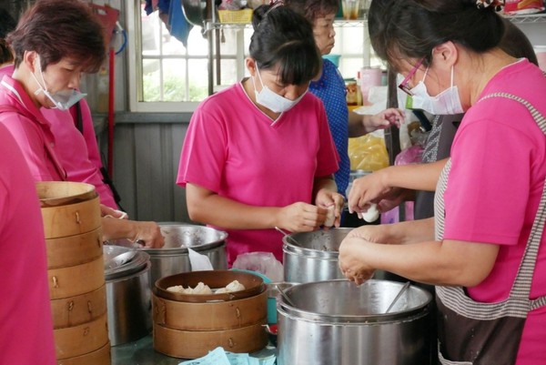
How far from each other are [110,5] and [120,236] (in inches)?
168

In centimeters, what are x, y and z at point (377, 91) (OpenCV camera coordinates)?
(68, -60, 507)

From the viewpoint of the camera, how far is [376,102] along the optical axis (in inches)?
199

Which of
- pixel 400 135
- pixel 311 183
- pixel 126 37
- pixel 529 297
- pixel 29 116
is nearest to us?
pixel 529 297

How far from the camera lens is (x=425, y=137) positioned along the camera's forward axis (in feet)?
12.3

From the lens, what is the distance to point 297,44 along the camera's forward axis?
97.3 inches

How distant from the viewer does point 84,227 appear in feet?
5.42

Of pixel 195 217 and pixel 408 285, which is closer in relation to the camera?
pixel 408 285

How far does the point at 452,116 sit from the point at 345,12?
9.48 ft

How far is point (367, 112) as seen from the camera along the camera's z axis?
16.1 ft

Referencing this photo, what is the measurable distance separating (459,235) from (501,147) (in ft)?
0.59

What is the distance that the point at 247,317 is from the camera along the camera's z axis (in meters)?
1.96

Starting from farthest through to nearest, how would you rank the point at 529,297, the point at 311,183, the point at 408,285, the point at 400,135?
the point at 400,135, the point at 311,183, the point at 408,285, the point at 529,297

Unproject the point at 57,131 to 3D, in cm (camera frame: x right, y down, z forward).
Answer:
(-92, -22, 331)

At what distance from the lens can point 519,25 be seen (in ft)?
16.1

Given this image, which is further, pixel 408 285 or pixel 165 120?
pixel 165 120

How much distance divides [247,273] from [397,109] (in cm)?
167

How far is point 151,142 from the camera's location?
631cm

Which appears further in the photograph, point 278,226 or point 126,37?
point 126,37

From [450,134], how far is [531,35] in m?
2.93

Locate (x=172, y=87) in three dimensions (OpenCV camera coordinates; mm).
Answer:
(-840, -790, 6473)

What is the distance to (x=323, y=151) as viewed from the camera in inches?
114

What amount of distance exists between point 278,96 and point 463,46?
43.0 inches
